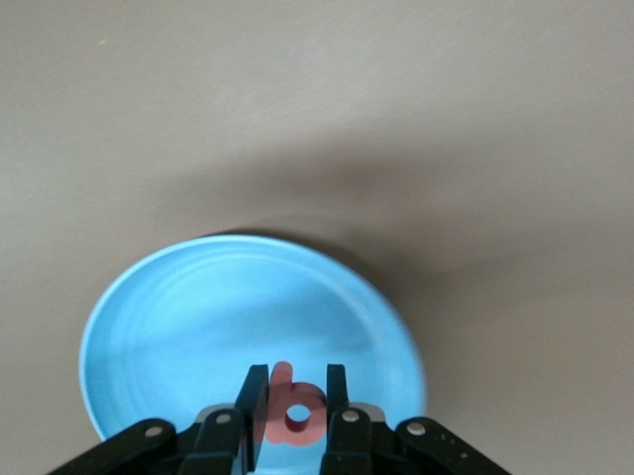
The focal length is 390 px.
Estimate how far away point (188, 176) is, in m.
0.21
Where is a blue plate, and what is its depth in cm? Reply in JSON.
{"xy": [210, 307], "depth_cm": 22.6}
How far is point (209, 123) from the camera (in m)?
0.20
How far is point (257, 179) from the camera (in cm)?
20.8
